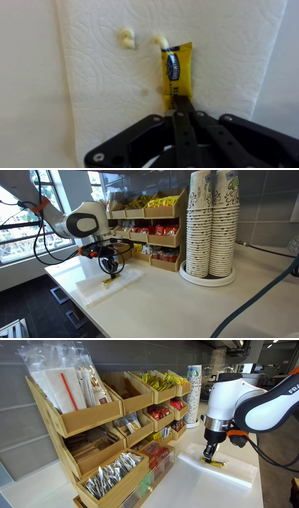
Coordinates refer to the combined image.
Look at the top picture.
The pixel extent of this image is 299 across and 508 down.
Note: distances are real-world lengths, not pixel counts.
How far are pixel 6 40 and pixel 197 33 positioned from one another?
0.571ft

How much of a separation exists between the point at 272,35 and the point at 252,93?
52 mm

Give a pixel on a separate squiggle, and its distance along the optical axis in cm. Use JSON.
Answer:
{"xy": [129, 43], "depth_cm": 15.1}

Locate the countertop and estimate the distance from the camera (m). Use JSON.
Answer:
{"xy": [30, 93], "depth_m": 0.177}

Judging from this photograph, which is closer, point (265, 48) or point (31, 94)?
point (265, 48)

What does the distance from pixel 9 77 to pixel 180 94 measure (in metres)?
0.170

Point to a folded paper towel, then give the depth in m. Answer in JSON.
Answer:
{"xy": [112, 93], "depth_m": 0.171}

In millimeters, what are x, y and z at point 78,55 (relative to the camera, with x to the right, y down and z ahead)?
(-67, -28, 158)

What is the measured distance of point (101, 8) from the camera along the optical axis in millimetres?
144

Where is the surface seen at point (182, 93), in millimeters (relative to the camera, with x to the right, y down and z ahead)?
(31, 8, 162)

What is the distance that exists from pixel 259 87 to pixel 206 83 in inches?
1.77

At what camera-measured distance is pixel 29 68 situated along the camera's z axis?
0.168 metres

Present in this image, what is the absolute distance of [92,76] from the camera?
6.51 inches

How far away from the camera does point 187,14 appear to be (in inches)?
5.58

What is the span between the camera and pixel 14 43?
16.0 centimetres

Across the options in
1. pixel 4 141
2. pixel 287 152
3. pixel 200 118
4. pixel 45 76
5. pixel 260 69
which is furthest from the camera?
pixel 4 141

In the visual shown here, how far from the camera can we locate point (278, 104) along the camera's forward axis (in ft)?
0.562

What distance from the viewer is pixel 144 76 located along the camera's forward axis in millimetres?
165

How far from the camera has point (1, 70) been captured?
6.67 inches
